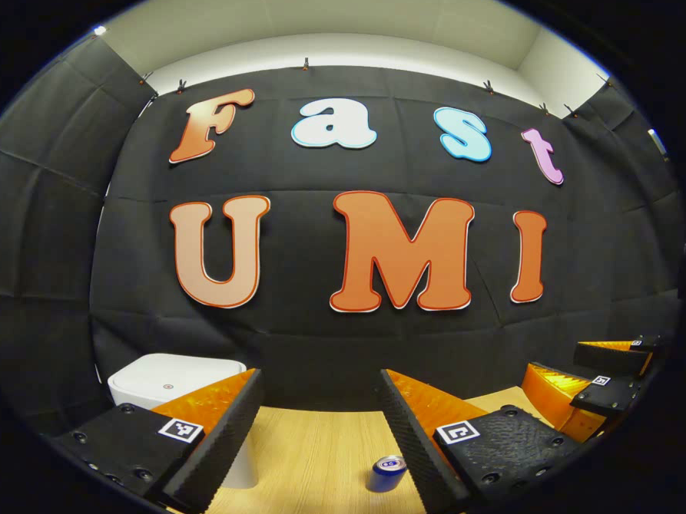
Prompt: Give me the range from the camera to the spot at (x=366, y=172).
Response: ~61.6 cm

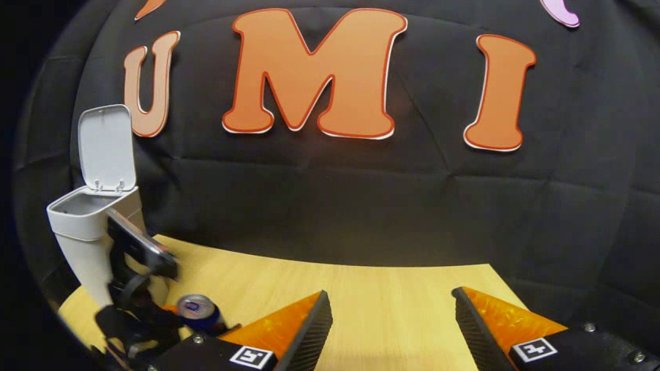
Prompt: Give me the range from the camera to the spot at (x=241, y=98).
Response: ~54.8 cm

